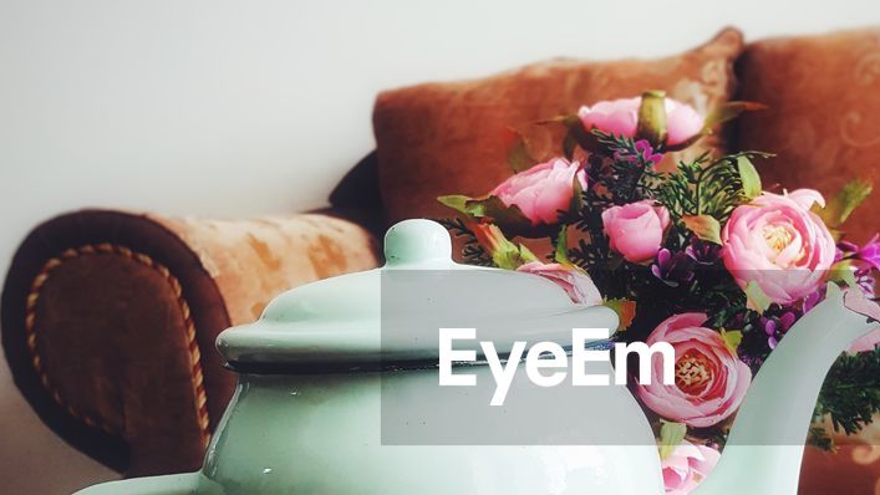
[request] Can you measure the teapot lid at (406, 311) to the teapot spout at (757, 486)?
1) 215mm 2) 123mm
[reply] 2
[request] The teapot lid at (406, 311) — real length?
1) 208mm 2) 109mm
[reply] 2
